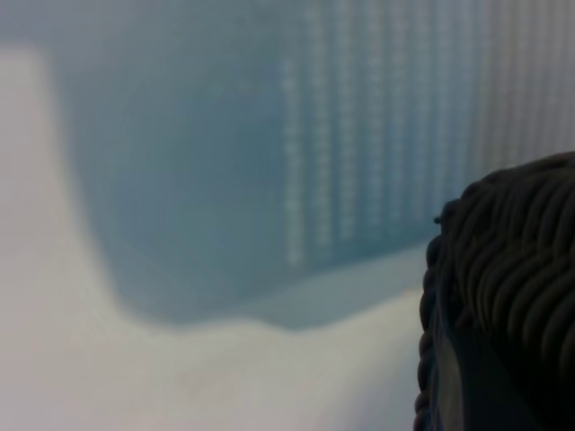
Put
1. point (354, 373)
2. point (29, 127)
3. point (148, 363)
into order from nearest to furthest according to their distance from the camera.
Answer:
point (29, 127) < point (148, 363) < point (354, 373)

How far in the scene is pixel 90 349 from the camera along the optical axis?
0.479 ft

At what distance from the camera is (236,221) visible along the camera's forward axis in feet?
0.505

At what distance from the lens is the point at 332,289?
7.24 inches

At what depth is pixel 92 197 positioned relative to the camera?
0.432 feet

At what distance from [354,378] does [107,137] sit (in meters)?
0.149

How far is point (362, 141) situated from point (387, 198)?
0.093ft

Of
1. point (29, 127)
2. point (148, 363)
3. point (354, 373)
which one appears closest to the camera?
point (29, 127)

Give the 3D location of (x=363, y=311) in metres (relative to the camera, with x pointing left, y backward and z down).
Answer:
(-0.030, -0.197, 0.046)

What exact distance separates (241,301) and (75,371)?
5.6cm

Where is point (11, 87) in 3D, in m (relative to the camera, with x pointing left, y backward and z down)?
(0.068, -0.113, -0.028)

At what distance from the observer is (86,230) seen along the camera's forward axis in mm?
134

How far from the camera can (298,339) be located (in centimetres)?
18.5

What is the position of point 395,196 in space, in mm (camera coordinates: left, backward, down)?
(-40, -182, -3)

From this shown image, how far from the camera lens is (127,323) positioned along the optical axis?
0.149 m

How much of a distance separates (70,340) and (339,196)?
0.323 ft

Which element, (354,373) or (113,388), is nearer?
(113,388)

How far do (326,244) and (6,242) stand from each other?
0.102 metres

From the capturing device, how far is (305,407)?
0.663ft

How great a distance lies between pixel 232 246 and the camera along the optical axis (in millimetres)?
158

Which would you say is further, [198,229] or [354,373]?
[354,373]

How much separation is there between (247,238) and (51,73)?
75 mm

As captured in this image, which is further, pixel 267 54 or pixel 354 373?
pixel 354 373
